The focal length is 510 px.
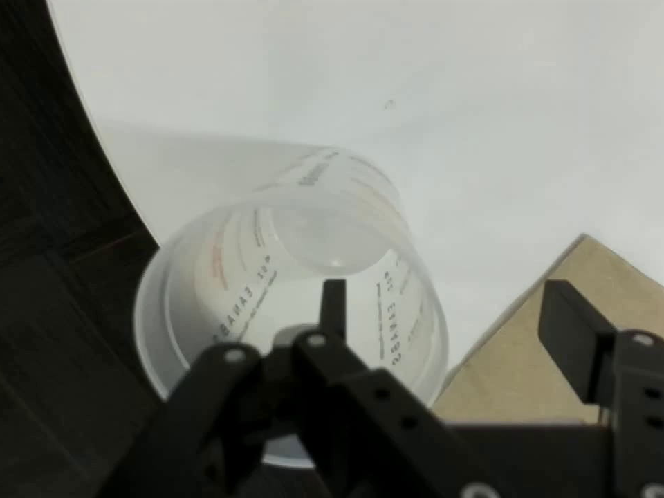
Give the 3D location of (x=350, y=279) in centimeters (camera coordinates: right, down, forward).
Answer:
(0.9, 1.5, 25.9)

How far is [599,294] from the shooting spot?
0.818ft

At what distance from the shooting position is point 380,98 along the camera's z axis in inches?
8.75

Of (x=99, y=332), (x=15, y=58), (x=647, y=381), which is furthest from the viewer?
(x=99, y=332)

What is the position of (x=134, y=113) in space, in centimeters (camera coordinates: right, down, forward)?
(-9.1, -6.3, 23.9)

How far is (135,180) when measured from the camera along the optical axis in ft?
0.830

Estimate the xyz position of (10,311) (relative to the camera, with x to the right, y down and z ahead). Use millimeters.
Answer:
(-779, 152, 1262)

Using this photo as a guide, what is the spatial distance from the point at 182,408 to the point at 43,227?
47.66 inches

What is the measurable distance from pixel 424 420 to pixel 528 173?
0.171m

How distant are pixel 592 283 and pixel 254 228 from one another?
0.167 meters

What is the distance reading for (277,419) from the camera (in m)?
0.117

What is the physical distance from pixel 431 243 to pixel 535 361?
0.295ft

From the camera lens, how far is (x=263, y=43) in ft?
0.718

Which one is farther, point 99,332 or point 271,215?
point 99,332

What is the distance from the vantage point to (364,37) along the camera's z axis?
0.213m

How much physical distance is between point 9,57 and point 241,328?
105.2 centimetres

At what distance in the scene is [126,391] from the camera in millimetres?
1332

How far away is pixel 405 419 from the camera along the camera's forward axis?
0.088m

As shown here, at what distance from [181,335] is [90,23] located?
14.9 cm

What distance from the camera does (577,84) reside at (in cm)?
21.0

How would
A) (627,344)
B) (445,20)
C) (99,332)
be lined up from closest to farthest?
(627,344), (445,20), (99,332)

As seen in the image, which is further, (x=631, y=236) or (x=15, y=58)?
(x=15, y=58)

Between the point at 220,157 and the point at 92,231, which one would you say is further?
the point at 92,231
